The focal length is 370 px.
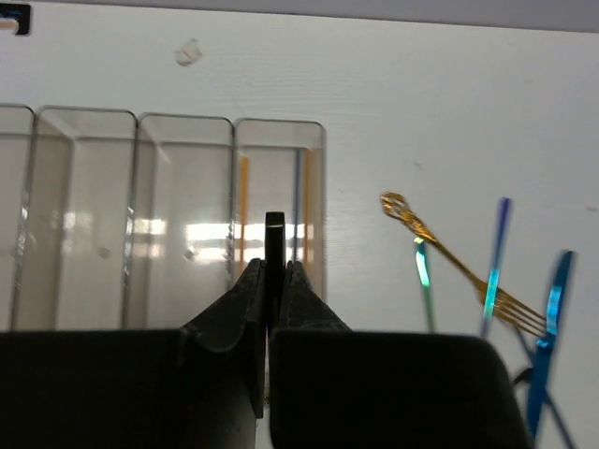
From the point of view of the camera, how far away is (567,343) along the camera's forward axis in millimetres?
378

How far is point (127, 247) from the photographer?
342 millimetres

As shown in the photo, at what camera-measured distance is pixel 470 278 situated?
14.79 inches

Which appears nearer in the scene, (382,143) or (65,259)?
(65,259)

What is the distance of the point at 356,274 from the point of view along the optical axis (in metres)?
0.364

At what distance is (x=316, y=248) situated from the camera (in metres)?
0.353

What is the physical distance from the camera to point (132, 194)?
35.0 centimetres

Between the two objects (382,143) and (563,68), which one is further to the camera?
(563,68)

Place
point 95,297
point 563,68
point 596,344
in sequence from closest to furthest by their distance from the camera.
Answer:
1. point 95,297
2. point 596,344
3. point 563,68

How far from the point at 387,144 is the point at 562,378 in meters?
0.301

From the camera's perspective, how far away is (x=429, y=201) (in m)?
0.383

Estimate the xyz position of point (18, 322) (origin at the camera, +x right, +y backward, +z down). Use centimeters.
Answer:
(-24.0, -31.8, 8.2)

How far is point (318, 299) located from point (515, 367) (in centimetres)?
36.7

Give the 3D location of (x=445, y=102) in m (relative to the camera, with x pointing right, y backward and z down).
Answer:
(0.168, -0.402, -0.138)

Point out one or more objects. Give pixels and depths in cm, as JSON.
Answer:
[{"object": "containers", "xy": [183, 119], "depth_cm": 30.9}]

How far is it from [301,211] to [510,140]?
0.249m

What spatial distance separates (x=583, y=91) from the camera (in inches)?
16.68

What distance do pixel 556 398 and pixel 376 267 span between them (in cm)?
22.7
